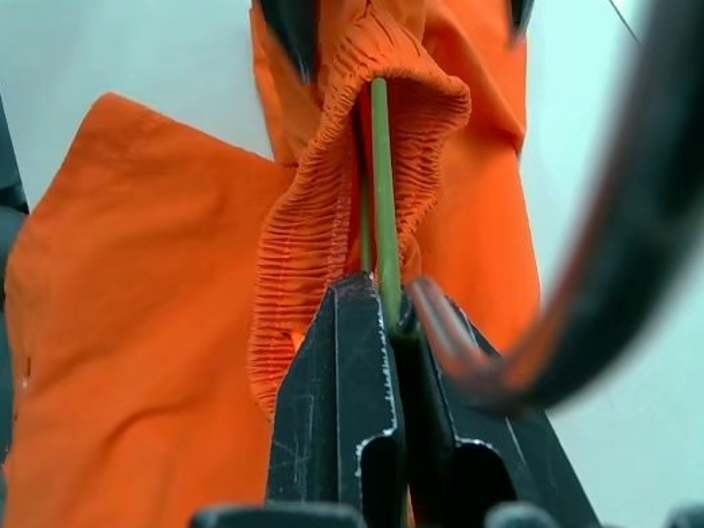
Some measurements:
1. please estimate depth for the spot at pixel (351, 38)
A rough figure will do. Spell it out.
one hundred sixteen millimetres
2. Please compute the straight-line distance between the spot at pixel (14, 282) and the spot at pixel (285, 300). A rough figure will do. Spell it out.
one hundred eighty-five millimetres
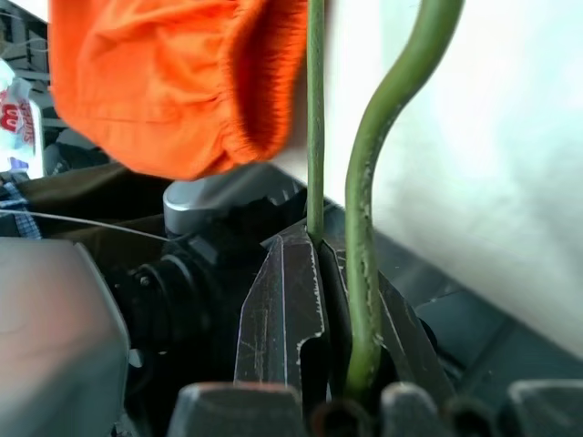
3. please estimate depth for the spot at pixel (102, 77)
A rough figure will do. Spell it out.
two hundred thirty-six millimetres
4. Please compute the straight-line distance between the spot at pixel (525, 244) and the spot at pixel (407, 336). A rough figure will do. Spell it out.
fifty-nine millimetres
